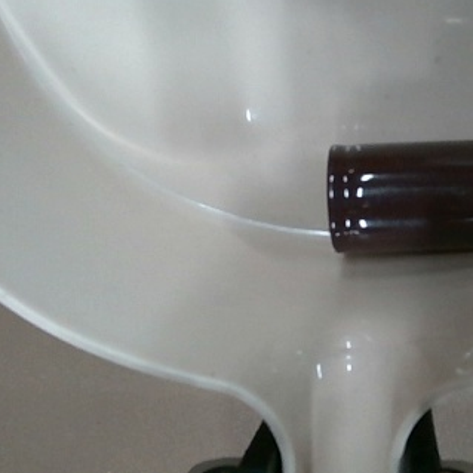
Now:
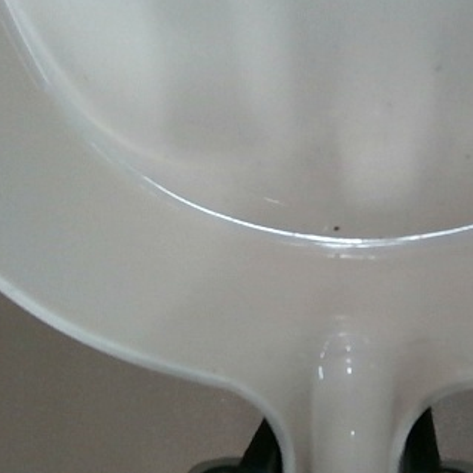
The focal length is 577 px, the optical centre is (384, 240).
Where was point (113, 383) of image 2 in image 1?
out of view
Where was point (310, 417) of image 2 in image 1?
moved
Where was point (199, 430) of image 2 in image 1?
out of view
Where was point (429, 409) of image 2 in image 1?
on the gripper
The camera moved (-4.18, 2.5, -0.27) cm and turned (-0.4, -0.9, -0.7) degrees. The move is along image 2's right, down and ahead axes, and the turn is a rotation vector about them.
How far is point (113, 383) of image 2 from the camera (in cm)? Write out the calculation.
Match in image 1: out of view, so can't triangulate
Depth by eye ~ 22.6 cm
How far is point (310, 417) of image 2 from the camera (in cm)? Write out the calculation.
Match in image 1: it moved, so can't triangulate
Depth by eye ~ 14.9 cm
